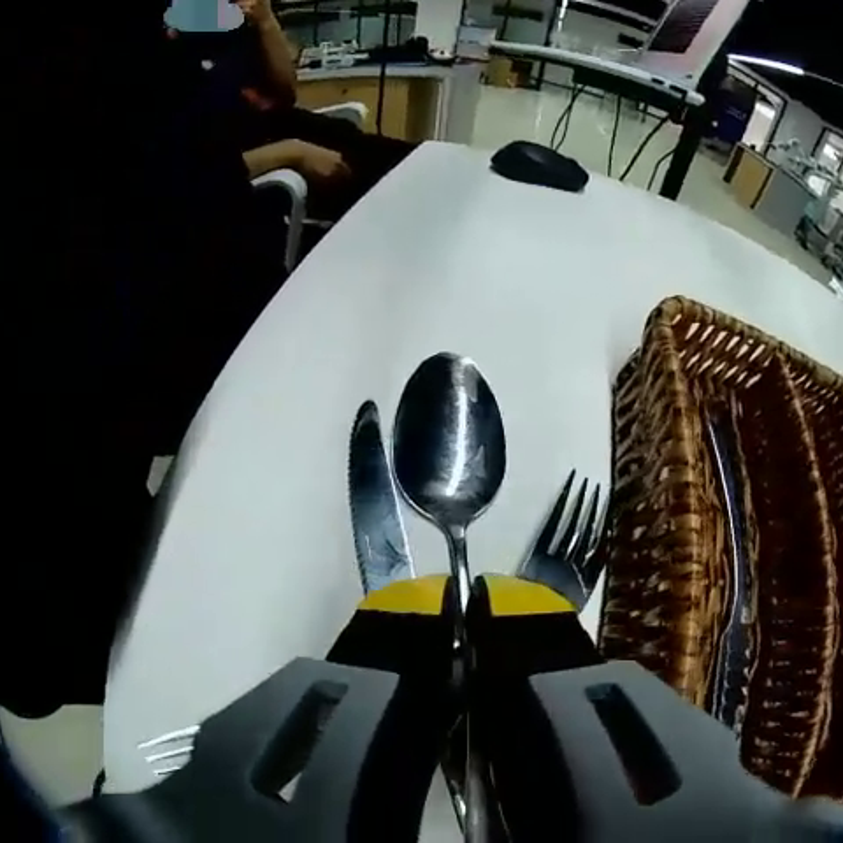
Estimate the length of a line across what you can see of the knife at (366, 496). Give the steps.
Actual size ≈ 1.9 cm
Opposite edges: (349, 500), (396, 491)
Size in pixels = √((396 - 349)² + (500 - 491)²) = 48 px
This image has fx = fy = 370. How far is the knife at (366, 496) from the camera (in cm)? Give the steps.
Distance from the camera = focal length × actual size / size in pixels = 370 × 1.9 / 48 = 14.6 cm
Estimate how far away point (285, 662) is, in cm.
10.0
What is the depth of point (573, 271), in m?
0.236
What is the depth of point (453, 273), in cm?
21.9
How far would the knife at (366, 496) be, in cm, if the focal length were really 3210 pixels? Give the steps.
Distance from the camera = focal length × actual size / size in pixels = 3210 × 1.9 / 48 = 127.1 cm
